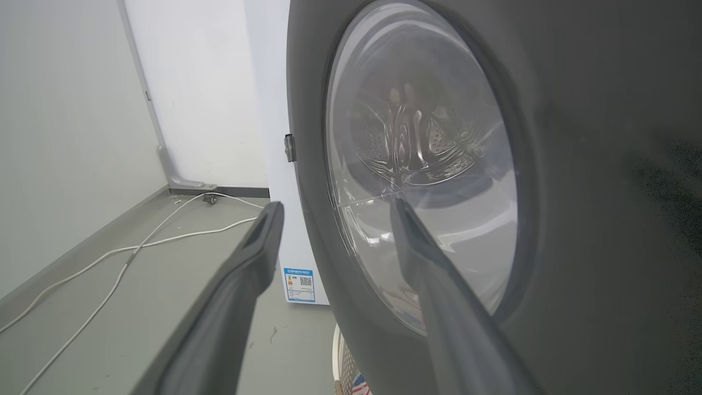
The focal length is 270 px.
Q: Who is nearer to the camera, the spot at 120,18 or the spot at 263,45?
A: the spot at 263,45
Q: In terms of distance to the camera, which is greater: the spot at 138,225 or the spot at 306,279?
A: the spot at 138,225
Q: please estimate depth for the spot at 227,158
A: 1.187 meters
Q: How much larger is the depth of the spot at 159,218 than that of the spot at 107,92?
A: 0.219 meters
Q: Please give distance of the spot at 227,158 from the spot at 120,18.
A: 0.614 meters
Q: what's the real distance the spot at 306,279 to the spot at 159,218
A: 0.844 meters
Q: Please give distance of the spot at 263,45 from the spot at 138,225.
A: 1.035 meters
